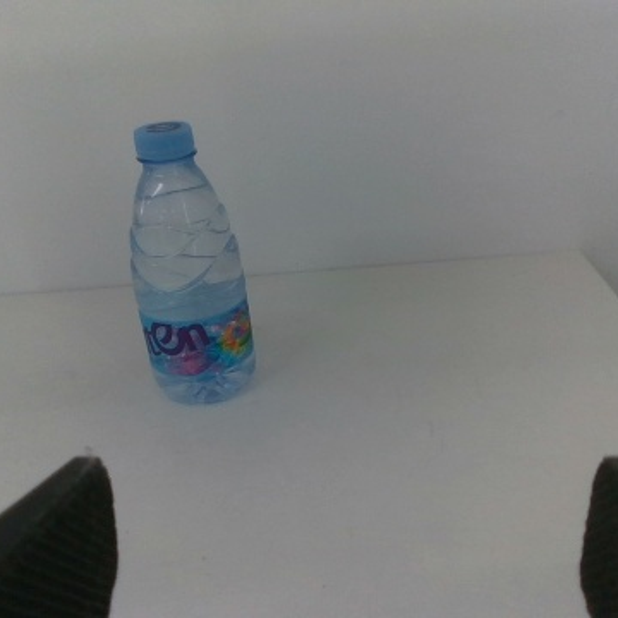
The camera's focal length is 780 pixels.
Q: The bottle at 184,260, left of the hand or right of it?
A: left
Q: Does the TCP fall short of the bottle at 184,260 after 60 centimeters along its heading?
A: nope
